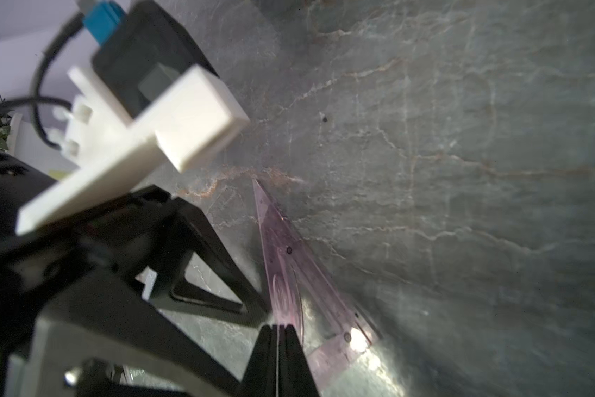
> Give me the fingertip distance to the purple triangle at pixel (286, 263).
around 5.5 centimetres
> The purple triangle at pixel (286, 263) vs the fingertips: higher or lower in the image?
higher
